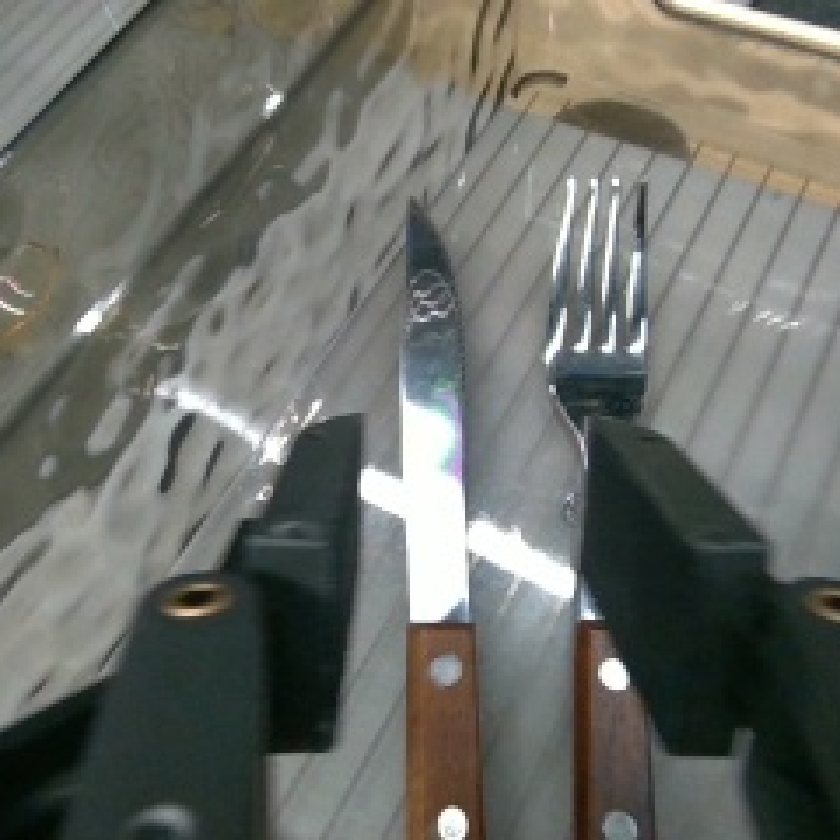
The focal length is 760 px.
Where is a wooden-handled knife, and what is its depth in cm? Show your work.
Pixel: (439, 404)
Edge pixels: (405, 523), (464, 520)
Size in pixels = sqrt((464 - 405)^2 + (523 - 520)^2) = 59 px
Actual size ≈ 1.3 cm
Distance from the camera = focal length * actual size / size in pixels = 760 * 1.3 / 59 = 16.7 cm
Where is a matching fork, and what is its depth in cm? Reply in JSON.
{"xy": [600, 316], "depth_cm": 19.4}
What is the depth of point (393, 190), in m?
0.190
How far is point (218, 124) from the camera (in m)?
0.181
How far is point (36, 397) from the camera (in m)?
0.112
